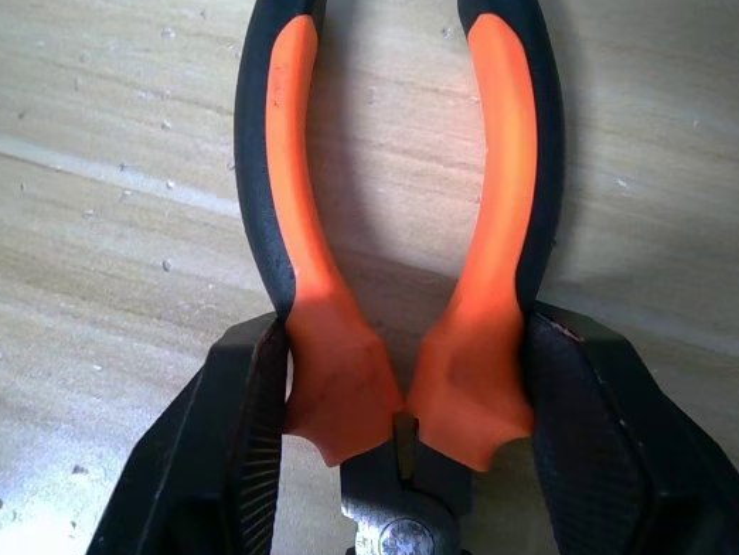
What's the range from the camera to the orange-and-black pliers @ <470, 347>?
The orange-and-black pliers @ <470, 347> is at a depth of 8.9 cm.
What's the depth of pixel <116, 108> in this frame?
Pixel <116, 108> lies at roughly 11.5 cm from the camera.
Report the depth value at pixel <678, 163>.
The camera is separated from pixel <678, 163> by 10.8 cm.
